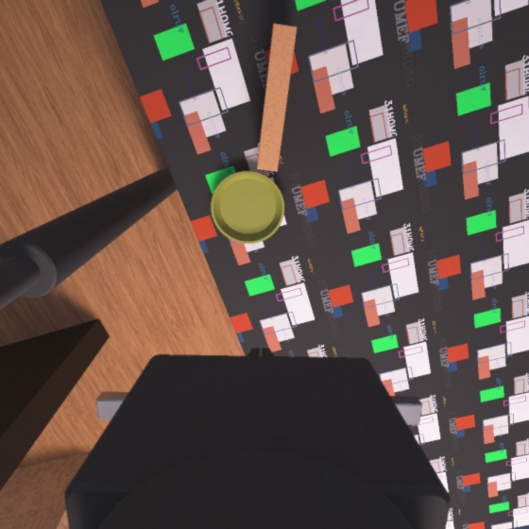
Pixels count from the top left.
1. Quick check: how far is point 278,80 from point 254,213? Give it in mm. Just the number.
174
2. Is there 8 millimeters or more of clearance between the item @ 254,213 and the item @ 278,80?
Yes.
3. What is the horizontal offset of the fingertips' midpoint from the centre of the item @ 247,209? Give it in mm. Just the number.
19
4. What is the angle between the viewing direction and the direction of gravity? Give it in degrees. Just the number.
23
